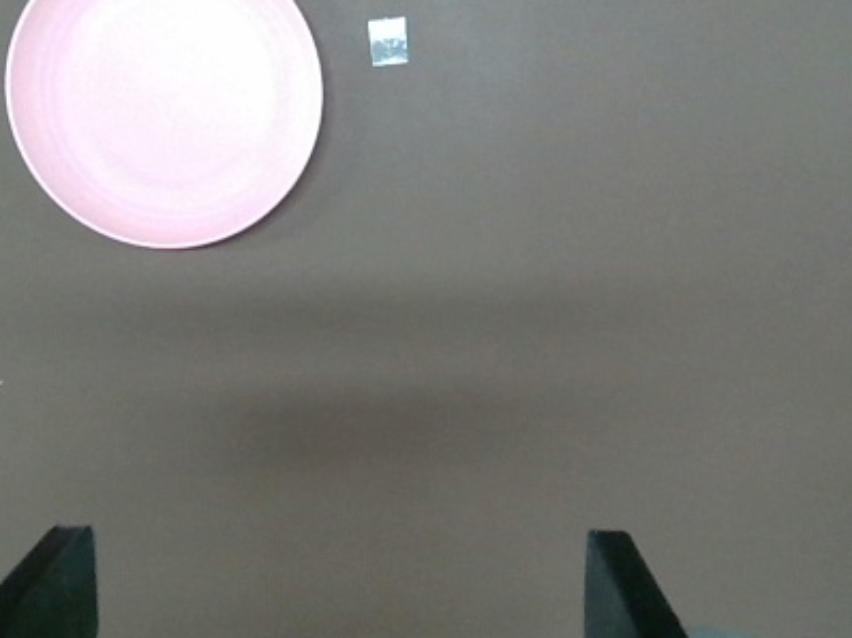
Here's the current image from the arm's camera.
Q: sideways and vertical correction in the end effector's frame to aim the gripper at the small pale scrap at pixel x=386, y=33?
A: It's 0.1 inches right and 6.3 inches up.
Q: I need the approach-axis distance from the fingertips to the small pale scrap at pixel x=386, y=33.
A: About 15.5 inches.
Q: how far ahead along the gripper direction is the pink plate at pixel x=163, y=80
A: 15.2 inches along the approach axis.
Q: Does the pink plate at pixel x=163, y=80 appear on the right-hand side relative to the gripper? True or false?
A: False
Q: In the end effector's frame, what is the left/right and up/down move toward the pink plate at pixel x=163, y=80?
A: The gripper should go 5.6 inches left and 5.1 inches up.
